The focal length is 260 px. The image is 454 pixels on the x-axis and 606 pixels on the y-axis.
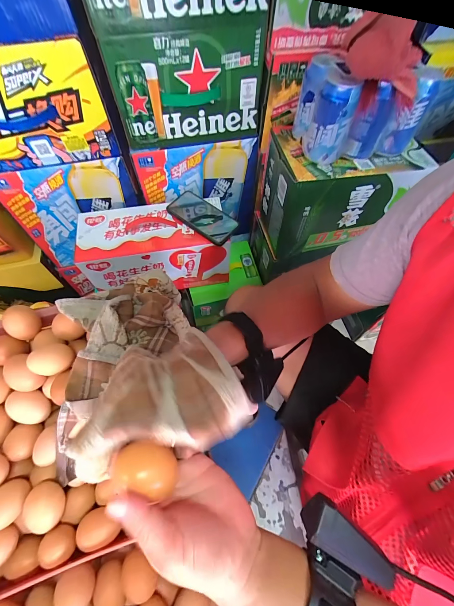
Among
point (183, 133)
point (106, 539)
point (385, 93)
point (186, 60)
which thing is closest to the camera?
point (106, 539)

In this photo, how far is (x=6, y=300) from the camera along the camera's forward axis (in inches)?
29.94

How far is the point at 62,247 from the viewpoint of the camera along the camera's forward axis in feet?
2.28

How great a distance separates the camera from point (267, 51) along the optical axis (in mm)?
450

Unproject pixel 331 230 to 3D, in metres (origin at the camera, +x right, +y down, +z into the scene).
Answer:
(0.220, -0.154, 0.558)

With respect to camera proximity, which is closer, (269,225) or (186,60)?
(186,60)

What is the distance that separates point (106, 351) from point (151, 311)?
0.08 m

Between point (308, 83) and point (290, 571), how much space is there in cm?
59.7

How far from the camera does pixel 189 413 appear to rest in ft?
0.67

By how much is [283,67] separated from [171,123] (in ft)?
0.74

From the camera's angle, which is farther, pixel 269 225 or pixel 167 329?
pixel 269 225

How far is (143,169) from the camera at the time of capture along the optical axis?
22.83 inches

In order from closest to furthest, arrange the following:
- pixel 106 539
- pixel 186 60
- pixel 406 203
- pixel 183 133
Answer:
1. pixel 406 203
2. pixel 106 539
3. pixel 186 60
4. pixel 183 133

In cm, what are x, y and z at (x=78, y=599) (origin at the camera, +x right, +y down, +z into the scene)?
(-17.2, 34.4, 30.7)

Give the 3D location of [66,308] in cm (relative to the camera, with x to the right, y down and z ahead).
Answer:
(-21.8, 0.7, 35.9)

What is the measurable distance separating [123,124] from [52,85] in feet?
0.38

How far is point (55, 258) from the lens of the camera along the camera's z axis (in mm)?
715

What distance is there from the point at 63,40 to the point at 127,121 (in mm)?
132

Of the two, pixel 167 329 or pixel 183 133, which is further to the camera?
pixel 183 133

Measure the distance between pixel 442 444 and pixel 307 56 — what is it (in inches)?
23.58

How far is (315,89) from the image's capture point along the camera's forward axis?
41.6cm

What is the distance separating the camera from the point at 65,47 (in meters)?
0.41

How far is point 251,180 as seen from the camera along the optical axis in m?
0.66
